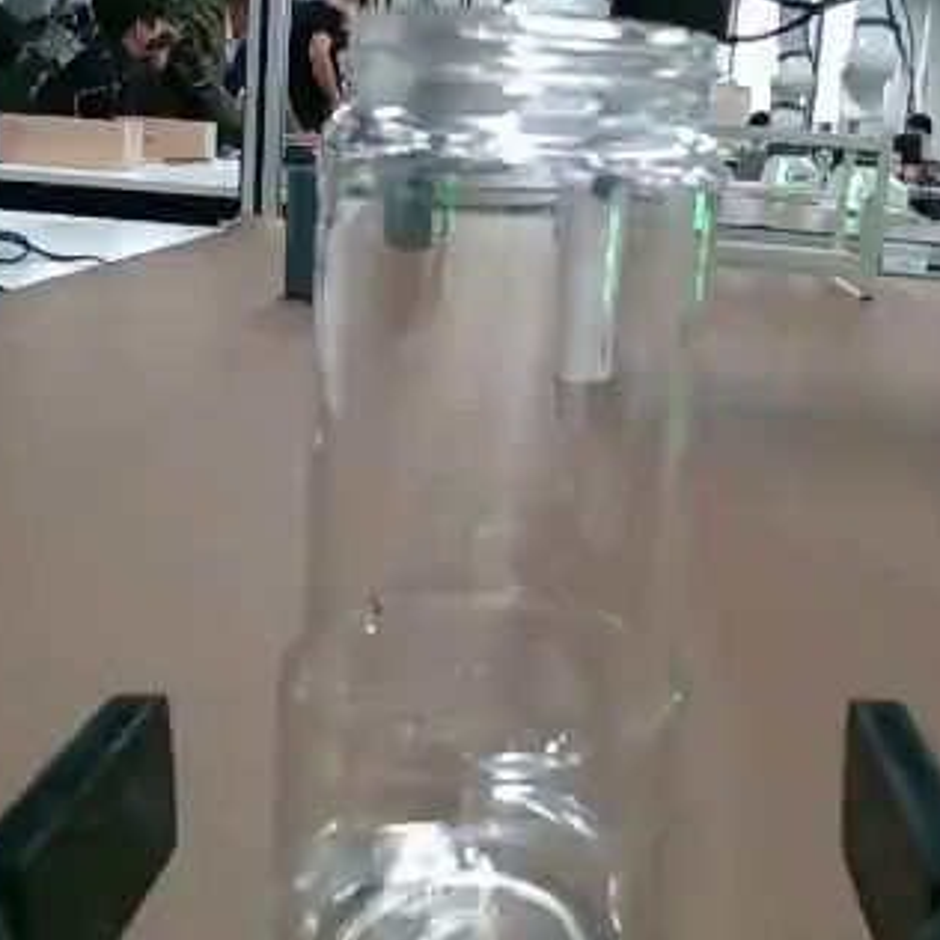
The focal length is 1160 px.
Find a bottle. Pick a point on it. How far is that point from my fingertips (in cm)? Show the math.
Where the fingertips would meet: at (518, 715), depth ≈ 15.6 cm
Bottle: at (477, 718), depth ≈ 17.0 cm
Forward = object depth - fingertip depth = 17.0 - 15.6 = 1.4 cm
Right of the fingertips ≈ -0.7 cm
Down from the fingertips ≈ 0.5 cm
Straight-line distance = √(forward² + right² + down²) = √(1.4² + (-0.7)² + 0.5²) = 1.6 cm
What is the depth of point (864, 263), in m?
1.298
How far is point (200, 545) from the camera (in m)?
0.392
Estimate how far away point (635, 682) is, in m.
0.175
